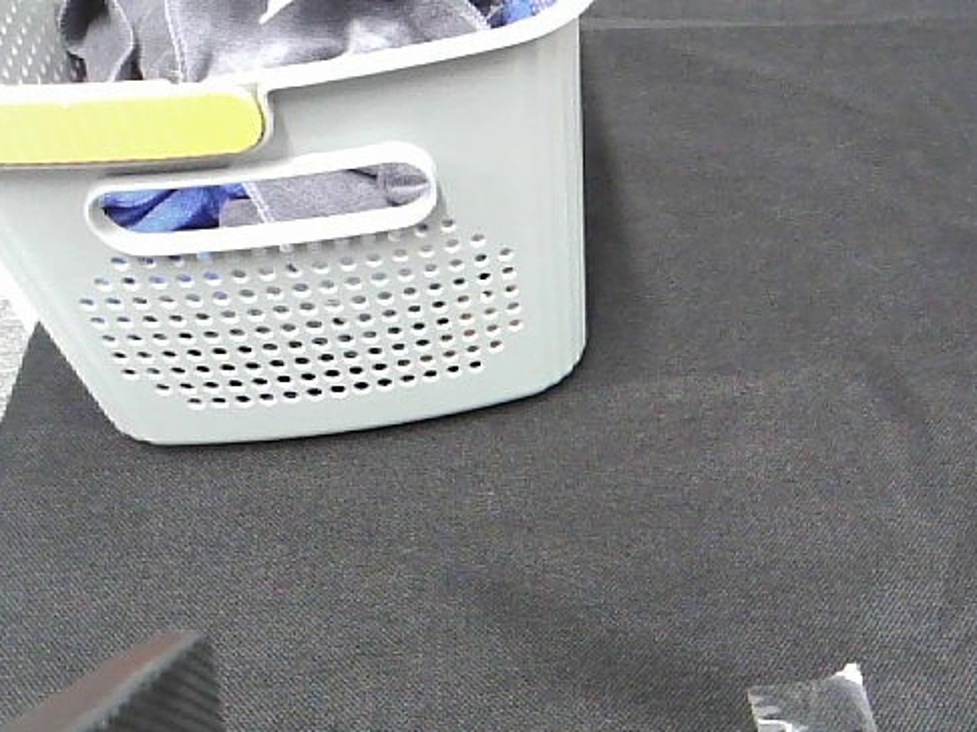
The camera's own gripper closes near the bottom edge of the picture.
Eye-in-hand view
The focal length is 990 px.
How far should you strafe to line up with the blue cloth at (173, 208), in inches?
left 7
Align with the basket at (338, 300): left or right?
left
